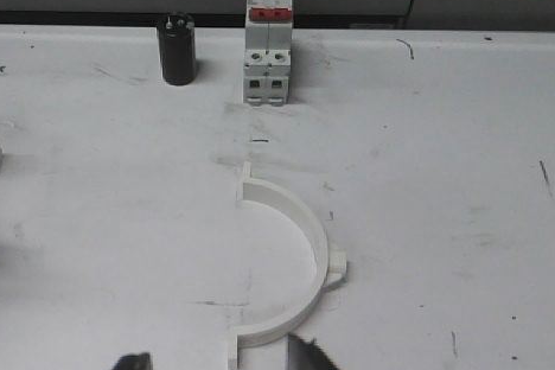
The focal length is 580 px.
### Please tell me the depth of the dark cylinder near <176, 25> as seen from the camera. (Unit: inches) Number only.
18.0

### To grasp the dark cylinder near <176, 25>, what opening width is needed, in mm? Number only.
27

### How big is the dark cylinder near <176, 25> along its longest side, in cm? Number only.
5.6

